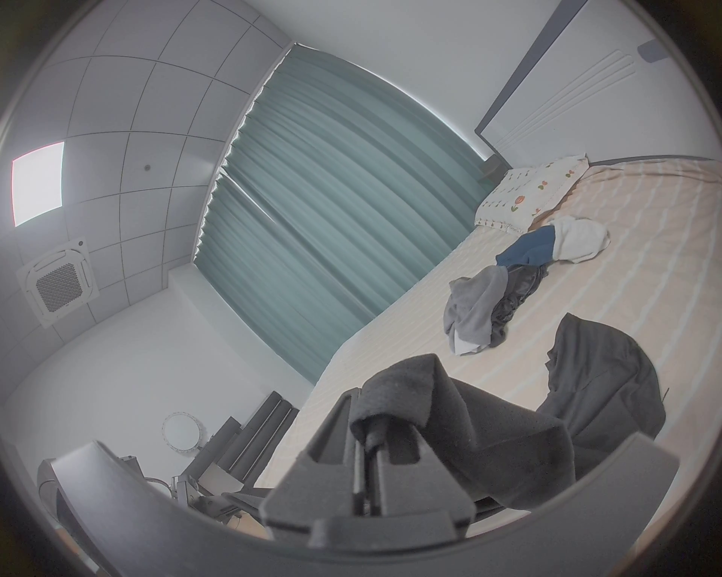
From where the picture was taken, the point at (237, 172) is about 1.79 metres away.
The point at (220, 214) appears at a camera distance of 2.08 metres.
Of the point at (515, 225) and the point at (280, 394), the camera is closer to the point at (515, 225).
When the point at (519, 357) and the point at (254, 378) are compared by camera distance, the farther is the point at (254, 378).
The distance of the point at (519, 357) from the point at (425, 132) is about 1.69 metres.
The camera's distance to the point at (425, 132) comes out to 1.25 metres.
